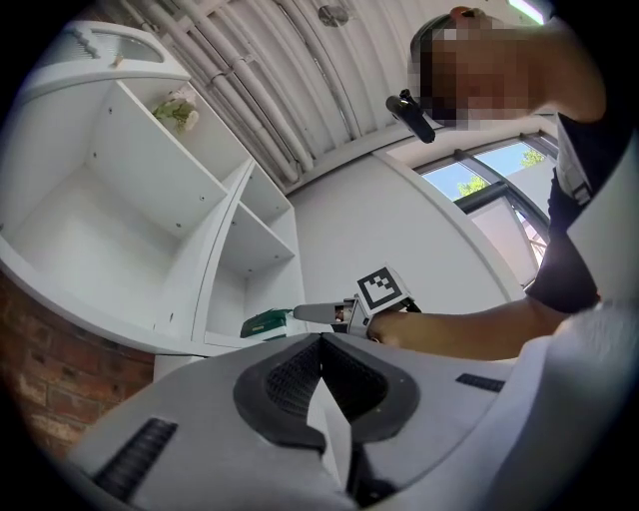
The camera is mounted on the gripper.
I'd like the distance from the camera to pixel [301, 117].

~116.2 cm

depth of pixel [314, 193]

~141.9 cm

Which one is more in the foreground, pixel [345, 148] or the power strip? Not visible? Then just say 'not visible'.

not visible

